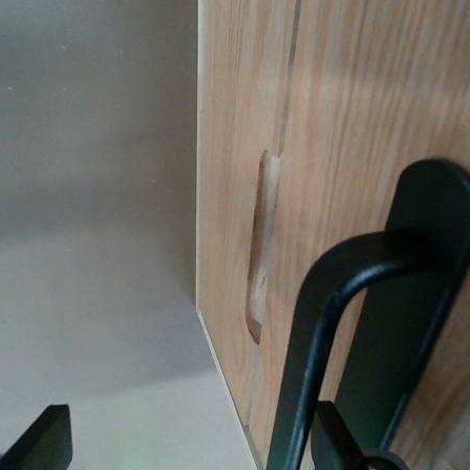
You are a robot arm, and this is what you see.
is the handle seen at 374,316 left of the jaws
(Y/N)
N
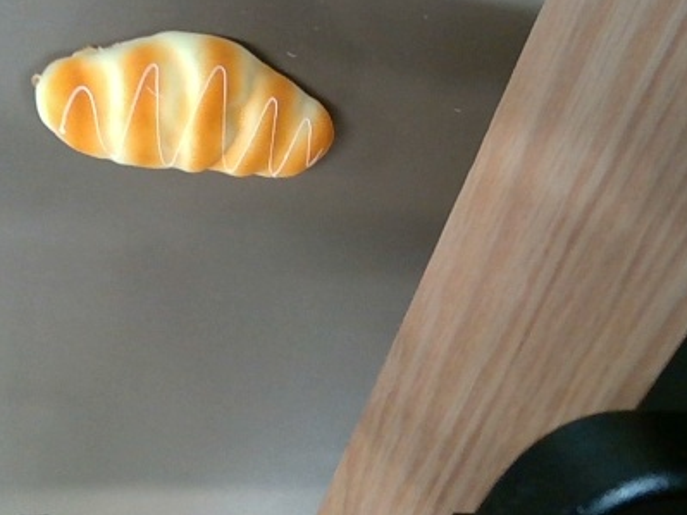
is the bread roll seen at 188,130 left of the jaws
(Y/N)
Y
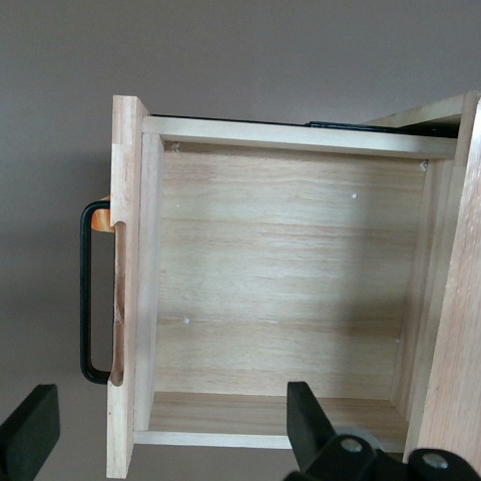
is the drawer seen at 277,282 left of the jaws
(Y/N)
N
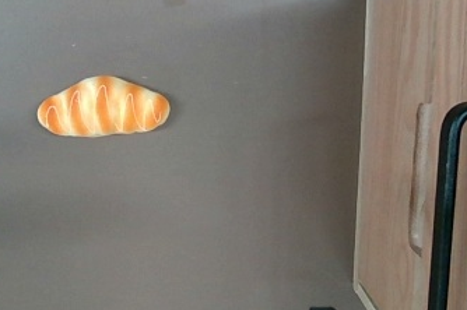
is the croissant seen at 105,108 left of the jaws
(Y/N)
Y
